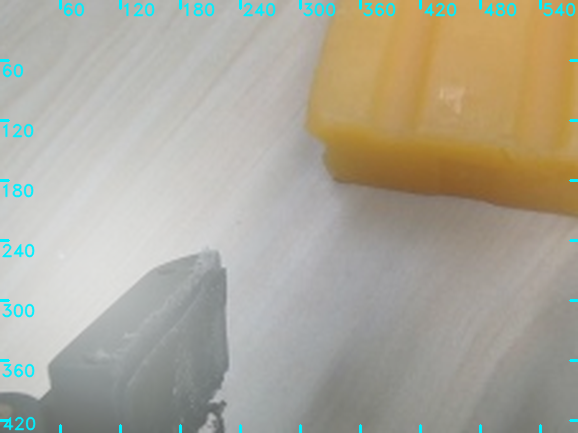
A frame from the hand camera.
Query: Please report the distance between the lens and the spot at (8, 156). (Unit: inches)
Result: 7.1 inches
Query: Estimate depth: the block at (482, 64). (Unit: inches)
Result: 4.6 inches
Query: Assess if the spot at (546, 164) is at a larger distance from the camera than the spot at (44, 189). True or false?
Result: false
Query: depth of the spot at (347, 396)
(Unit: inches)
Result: 5.0 inches
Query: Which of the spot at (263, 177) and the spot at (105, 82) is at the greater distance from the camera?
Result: the spot at (105, 82)
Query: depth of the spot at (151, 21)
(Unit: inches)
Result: 7.4 inches
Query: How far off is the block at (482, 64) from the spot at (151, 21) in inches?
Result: 4.5 inches
